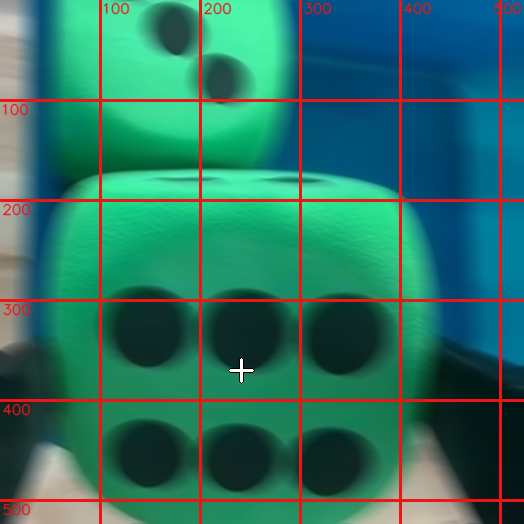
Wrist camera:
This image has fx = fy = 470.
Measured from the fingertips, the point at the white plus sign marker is 17 millimetres away.
